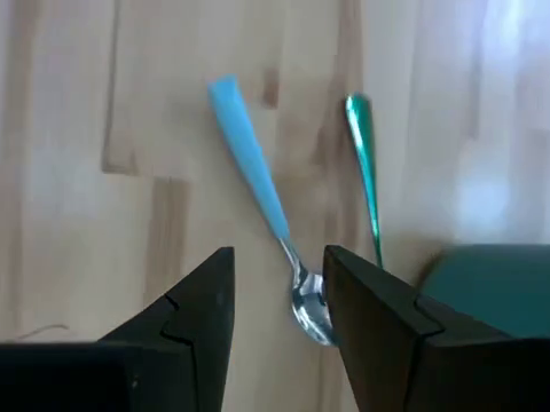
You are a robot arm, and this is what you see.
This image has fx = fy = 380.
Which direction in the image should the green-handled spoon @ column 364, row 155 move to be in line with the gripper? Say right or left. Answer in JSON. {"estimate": "left"}
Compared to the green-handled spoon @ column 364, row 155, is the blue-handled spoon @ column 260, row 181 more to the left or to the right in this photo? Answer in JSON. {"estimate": "left"}
